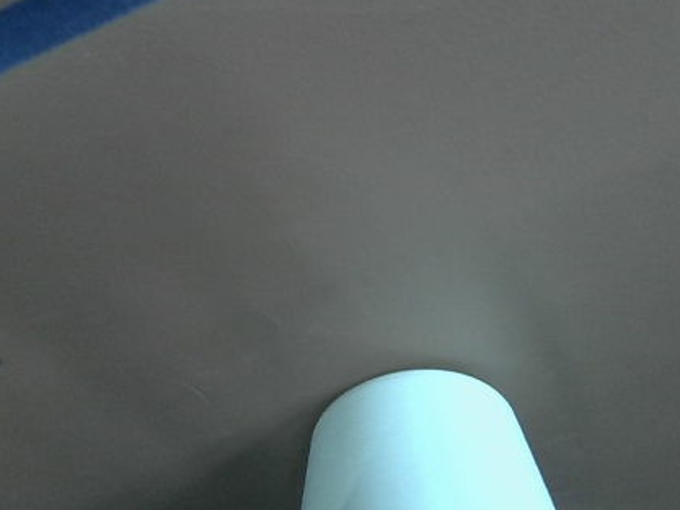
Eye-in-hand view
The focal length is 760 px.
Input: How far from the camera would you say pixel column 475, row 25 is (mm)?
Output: 136 mm
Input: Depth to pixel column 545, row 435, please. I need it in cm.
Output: 22.6 cm
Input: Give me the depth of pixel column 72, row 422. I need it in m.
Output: 0.210 m
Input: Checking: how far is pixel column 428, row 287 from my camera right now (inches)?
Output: 7.2 in
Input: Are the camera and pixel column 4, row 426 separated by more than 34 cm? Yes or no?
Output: no
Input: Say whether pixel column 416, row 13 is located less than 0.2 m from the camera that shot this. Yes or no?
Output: yes
